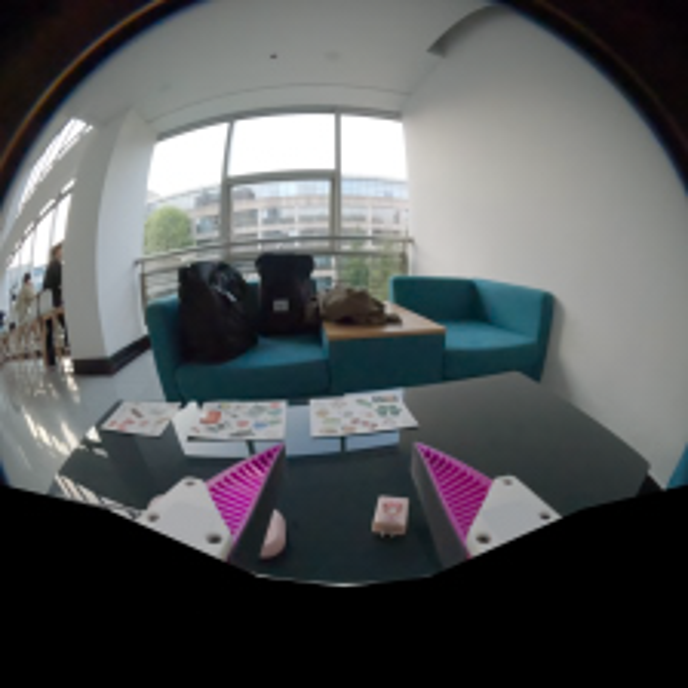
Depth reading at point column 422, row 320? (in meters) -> 1.148 meters
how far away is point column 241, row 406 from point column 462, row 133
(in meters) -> 2.355 meters
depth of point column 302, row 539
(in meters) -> 0.258 meters
